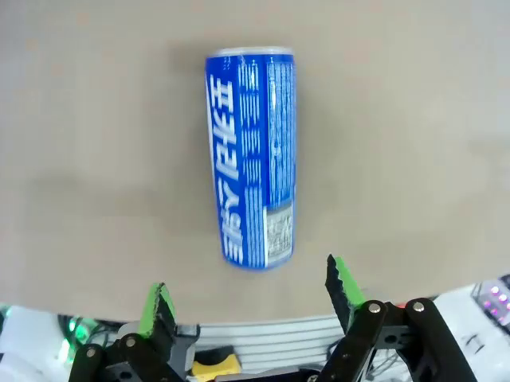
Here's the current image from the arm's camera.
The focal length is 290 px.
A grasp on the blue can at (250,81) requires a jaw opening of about 5.0 centimeters.
